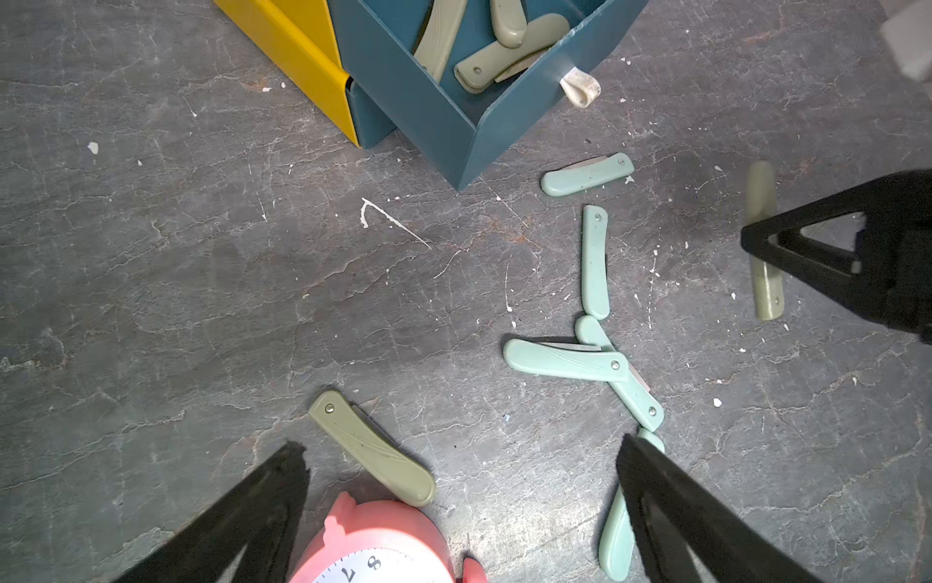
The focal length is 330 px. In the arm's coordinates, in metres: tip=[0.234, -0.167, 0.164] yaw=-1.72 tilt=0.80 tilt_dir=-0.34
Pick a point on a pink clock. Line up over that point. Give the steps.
Pink clock: at (373, 550)
Spot straight below the gripper: (427, 420)
Error right in the picture ≈ -0.030 m
Error up in the picture ≈ -0.060 m
Picture right, in the arm's axes = (cos(yaw), sin(yaw)) = (cos(-1.72), sin(-1.72)) = (-0.149, -0.989)
Picture up, in the arm's axes = (-sin(yaw), cos(yaw)) = (0.989, -0.149)
Move = error right × picture right + error up × picture up = -0.030 × (-0.149, -0.989) + (-0.060) × (0.989, -0.149) = (-0.055, 0.039) m
Target = tip + move = (0.234, -0.167) + (-0.055, 0.039) = (0.179, -0.128) m
Length of the move = √((-0.055)² + 0.039²) = 0.067 m
Lined up to begin with (within 0.02 m)? 0.067 ≥ 0.02, so no
